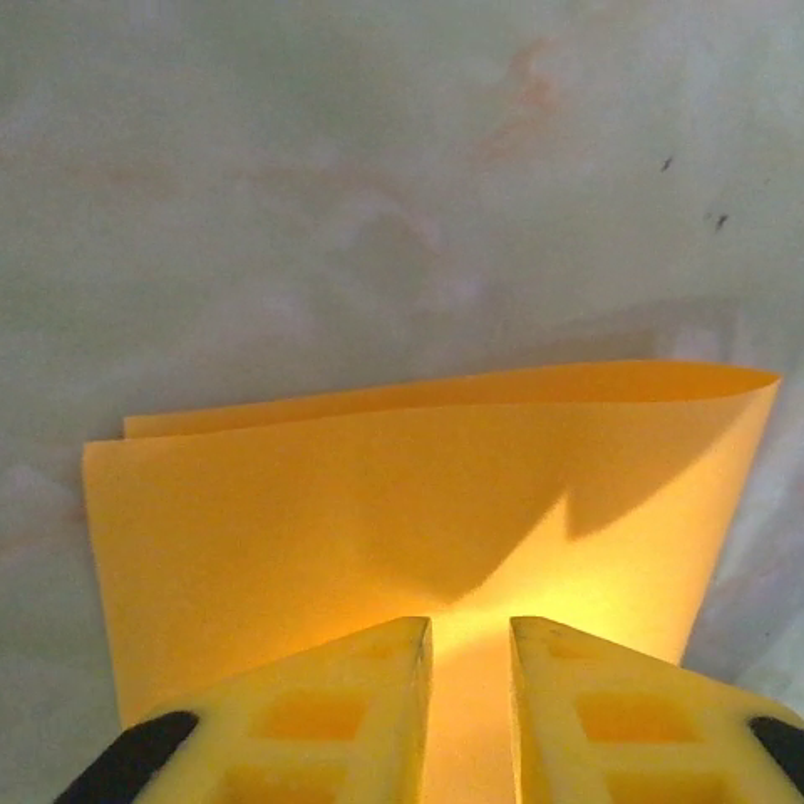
Operator: What is the two-direction offset between the gripper axis and the thin orange paper sheet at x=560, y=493? Reply in plain English.
Robot: You'd go 1.4 cm right and 1.0 cm up.
Operator: Please estimate how far the thin orange paper sheet lies ahead of the gripper tips along its pointing axis. Reply in plain English.
Robot: Estimated 1.4 cm.
